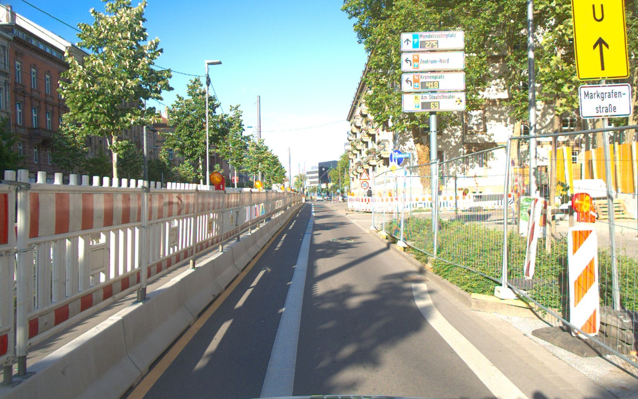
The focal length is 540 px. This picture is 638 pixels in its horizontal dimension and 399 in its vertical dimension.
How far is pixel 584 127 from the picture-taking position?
41.2 m

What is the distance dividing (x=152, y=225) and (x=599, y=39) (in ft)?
16.1

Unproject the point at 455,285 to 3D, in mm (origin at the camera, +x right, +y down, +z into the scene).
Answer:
(2094, 1352, 8542)

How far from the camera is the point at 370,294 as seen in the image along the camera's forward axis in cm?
839

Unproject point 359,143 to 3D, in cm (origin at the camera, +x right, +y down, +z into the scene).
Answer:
(520, -737, 7898)

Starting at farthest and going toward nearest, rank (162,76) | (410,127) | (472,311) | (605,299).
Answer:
1. (410,127)
2. (162,76)
3. (472,311)
4. (605,299)

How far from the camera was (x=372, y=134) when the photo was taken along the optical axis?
6020 cm

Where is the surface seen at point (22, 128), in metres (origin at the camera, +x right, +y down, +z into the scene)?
(-29.98, -6.45, 53.34)

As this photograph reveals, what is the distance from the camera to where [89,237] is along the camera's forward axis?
3.84 m

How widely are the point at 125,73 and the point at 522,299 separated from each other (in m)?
9.72

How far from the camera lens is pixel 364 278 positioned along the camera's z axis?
10.1 metres

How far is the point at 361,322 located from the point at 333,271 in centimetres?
432

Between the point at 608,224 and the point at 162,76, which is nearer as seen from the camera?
the point at 162,76

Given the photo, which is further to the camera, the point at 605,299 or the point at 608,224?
the point at 608,224

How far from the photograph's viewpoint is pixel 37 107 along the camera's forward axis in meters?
56.3

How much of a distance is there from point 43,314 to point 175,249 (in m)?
3.15

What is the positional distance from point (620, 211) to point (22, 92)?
175ft

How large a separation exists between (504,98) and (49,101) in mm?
47614

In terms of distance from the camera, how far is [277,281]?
9.59 m

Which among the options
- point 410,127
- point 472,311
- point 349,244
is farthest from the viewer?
point 410,127

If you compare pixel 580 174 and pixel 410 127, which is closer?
pixel 580 174

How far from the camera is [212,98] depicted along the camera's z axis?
2230 centimetres

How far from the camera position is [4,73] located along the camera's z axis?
50.6m
